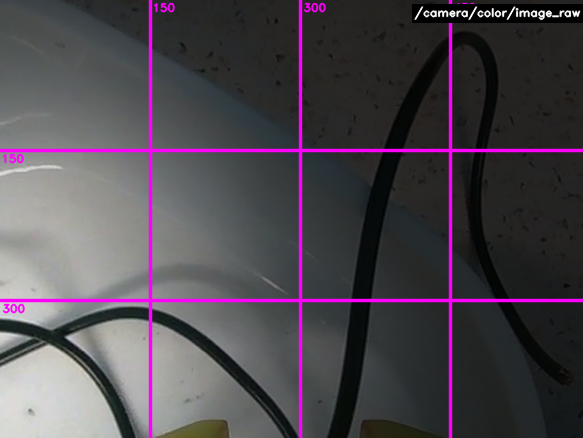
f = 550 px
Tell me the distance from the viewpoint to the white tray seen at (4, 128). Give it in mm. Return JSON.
{"answer_mm": 125}
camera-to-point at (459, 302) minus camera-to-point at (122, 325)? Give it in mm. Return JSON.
{"answer_mm": -51}
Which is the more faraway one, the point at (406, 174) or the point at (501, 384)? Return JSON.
{"answer": "point at (406, 174)"}
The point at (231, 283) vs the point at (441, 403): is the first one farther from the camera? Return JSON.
{"answer": true}
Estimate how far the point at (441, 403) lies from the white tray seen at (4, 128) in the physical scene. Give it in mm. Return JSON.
{"answer_mm": 113}
